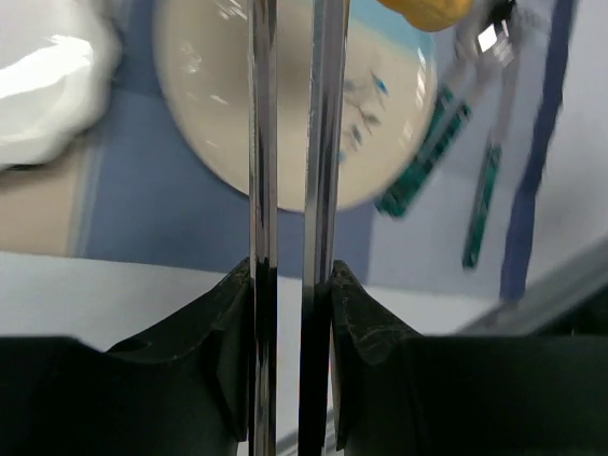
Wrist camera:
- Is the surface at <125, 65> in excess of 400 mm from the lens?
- nope
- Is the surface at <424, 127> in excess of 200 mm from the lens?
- yep
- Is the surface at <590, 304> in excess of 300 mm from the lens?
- yep
